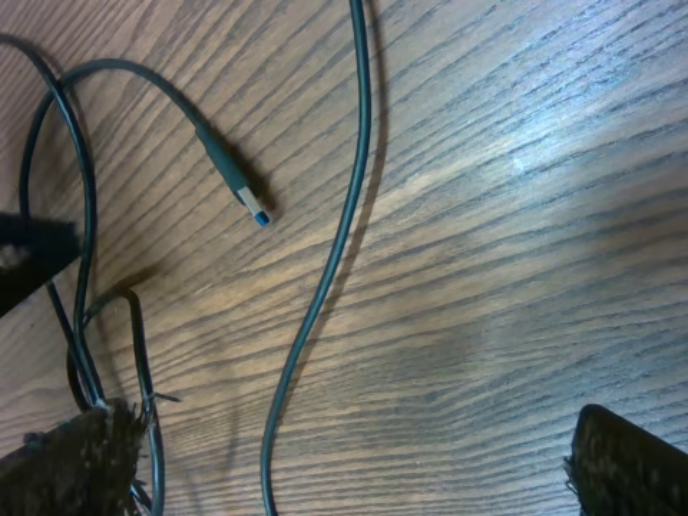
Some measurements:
> So how far is point <204, 373> from point <399, 111>, in centimeters?
Just about 15.4 centimetres.
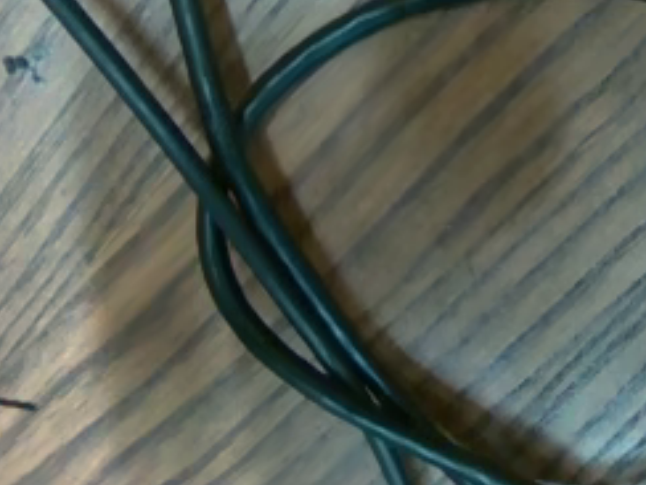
> So how far is point <14, 290> from point <197, 70>, in centimeters?
Just about 5.3 centimetres.
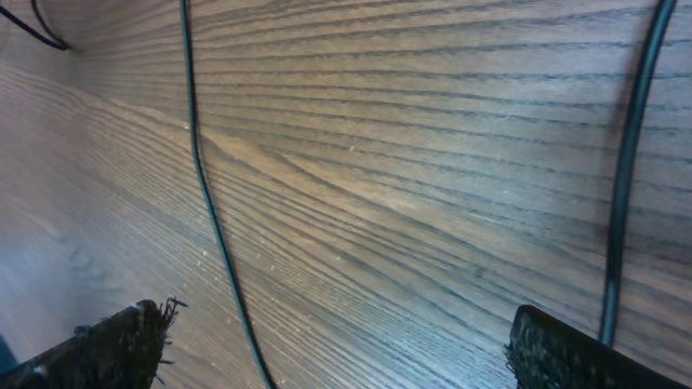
> So how far is point <606, 80> from point <511, 295>, in centimeters?
Just about 8.3 centimetres.
